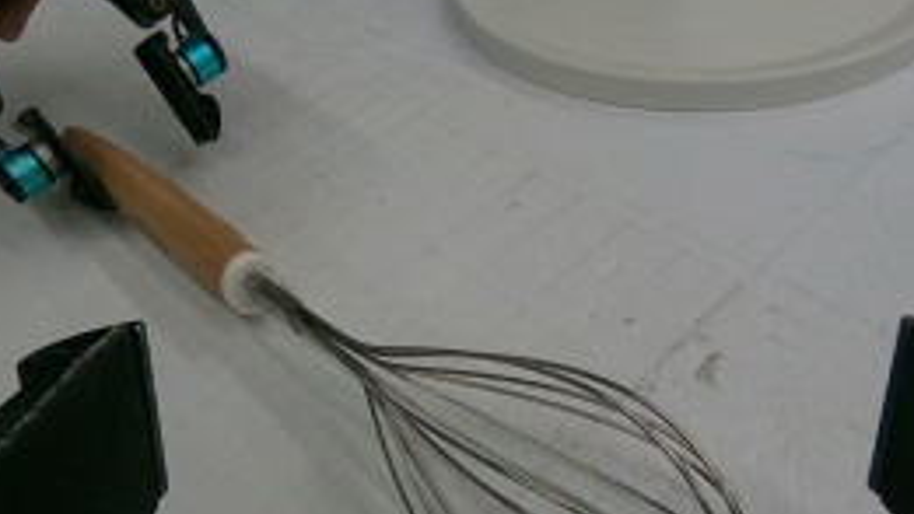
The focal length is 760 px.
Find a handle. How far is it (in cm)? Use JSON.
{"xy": [194, 236], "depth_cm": 22.2}
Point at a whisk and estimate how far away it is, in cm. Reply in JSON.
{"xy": [576, 512], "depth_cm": 17.0}
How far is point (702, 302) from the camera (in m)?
0.207
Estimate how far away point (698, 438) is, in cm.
17.9
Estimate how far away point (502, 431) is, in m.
0.186
